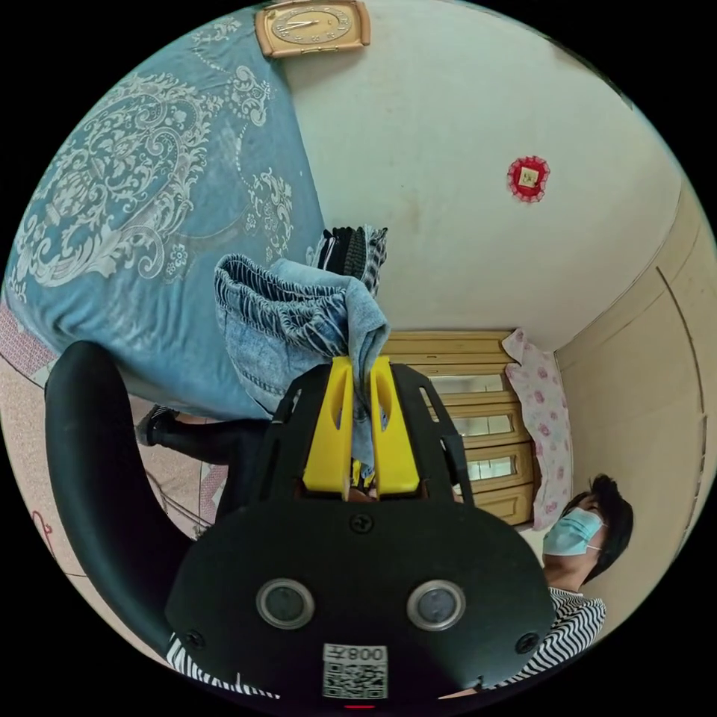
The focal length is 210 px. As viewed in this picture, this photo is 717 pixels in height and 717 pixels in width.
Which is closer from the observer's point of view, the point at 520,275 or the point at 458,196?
the point at 458,196

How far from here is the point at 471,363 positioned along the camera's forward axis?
237.9 cm

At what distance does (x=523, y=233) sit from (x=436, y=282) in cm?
96.2

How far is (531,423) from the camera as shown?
1.90 meters

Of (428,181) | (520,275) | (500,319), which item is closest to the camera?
(428,181)

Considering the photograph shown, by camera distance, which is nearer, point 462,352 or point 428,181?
point 428,181

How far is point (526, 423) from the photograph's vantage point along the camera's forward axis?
191.3 centimetres

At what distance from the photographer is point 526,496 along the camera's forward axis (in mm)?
1681

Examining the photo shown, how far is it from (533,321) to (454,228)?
1868mm

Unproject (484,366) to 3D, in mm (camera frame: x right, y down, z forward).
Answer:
(1535, 9, 2344)

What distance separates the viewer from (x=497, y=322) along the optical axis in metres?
2.37

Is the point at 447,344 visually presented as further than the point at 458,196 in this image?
Yes

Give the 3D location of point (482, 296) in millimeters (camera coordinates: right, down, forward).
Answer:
(1330, -758, 2002)

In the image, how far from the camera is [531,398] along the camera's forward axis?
2.03 meters

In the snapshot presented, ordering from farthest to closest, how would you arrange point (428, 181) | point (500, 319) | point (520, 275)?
1. point (500, 319)
2. point (520, 275)
3. point (428, 181)

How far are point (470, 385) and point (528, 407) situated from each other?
2.606 feet

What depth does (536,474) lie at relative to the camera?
1708mm

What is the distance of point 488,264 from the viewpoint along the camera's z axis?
5.274 ft

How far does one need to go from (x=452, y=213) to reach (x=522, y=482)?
2799 mm

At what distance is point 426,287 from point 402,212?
85.7 centimetres

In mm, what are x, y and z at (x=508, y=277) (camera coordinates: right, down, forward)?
(1495, -886, 1694)

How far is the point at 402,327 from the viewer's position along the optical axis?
105.04 inches

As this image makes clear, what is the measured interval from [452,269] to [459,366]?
45.87 inches
